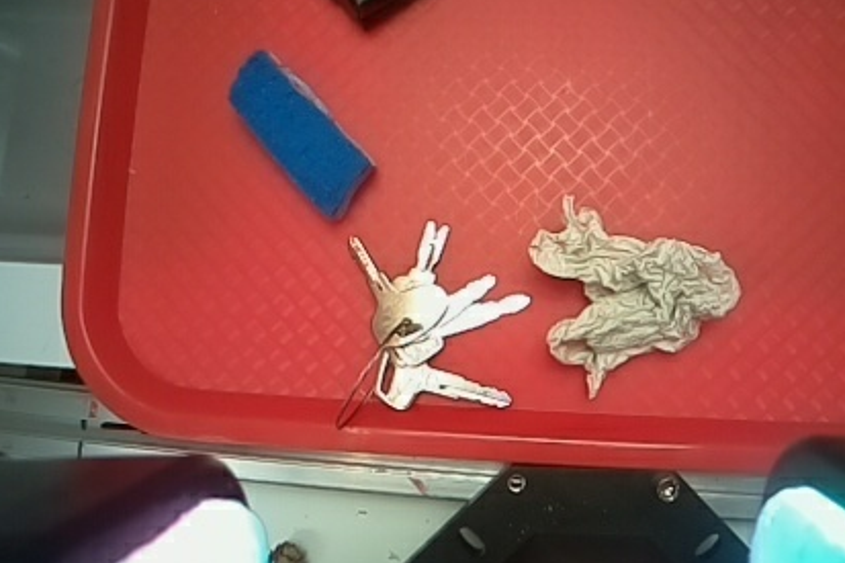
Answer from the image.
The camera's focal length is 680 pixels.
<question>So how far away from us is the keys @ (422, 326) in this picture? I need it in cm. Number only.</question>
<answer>27.6</answer>
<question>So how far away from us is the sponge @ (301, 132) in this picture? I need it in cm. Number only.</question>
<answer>26.9</answer>
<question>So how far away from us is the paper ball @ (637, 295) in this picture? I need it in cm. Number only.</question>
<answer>25.8</answer>
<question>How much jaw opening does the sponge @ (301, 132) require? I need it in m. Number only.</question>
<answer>0.029</answer>
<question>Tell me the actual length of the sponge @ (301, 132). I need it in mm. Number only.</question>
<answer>72</answer>
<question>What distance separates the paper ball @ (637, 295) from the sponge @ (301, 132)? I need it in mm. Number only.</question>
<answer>147</answer>
